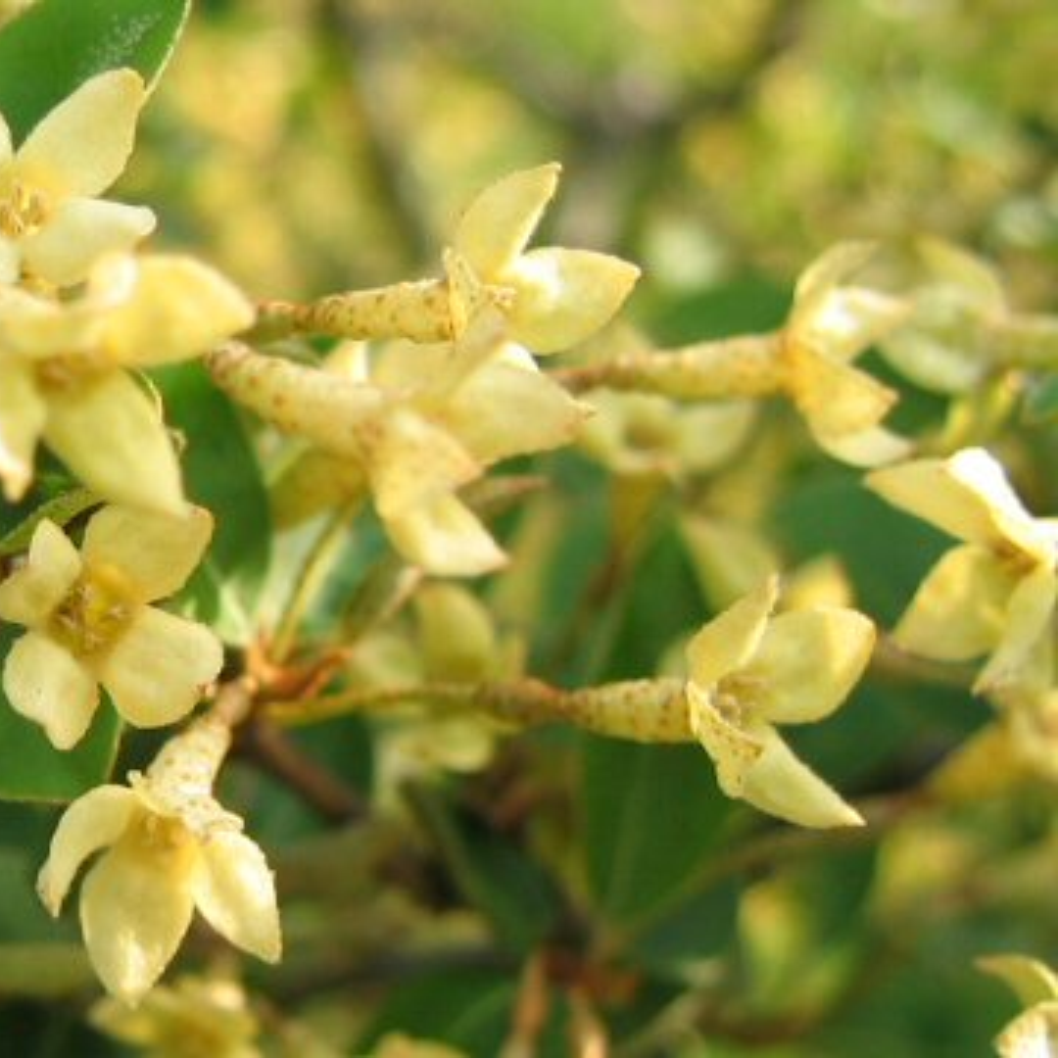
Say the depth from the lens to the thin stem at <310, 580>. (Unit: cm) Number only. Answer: 16.2
